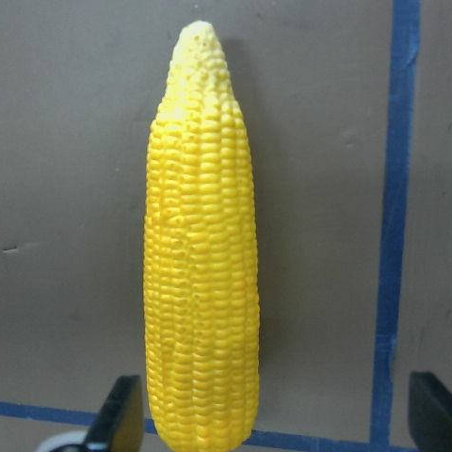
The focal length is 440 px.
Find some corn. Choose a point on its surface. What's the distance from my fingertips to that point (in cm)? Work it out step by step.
Where the fingertips would meet: pixel (271, 383), depth ≈ 16.0 cm
Corn: pixel (201, 292), depth ≈ 16.8 cm
Forward = object depth - fingertip depth = 16.8 - 16.0 = 0.8 cm
Right of the fingertips ≈ -2.7 cm
Down from the fingertips ≈ -3.2 cm
Straight-line distance = √(forward² + right² + down²) = √(0.8² + (-2.7)² + (-3.2)²) = 4.3 cm
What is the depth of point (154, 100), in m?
0.199
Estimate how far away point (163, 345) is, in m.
0.178
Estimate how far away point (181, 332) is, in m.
0.174
